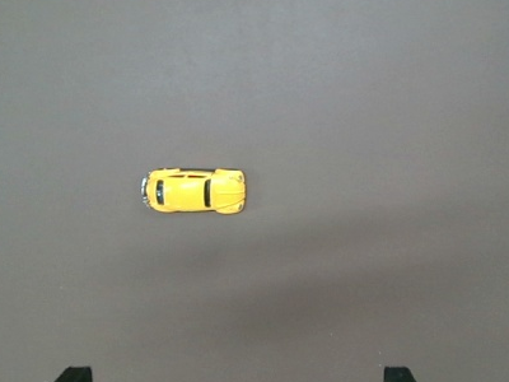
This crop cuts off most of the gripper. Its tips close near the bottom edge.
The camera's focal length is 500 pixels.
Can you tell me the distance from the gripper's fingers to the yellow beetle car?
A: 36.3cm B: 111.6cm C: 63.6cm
A

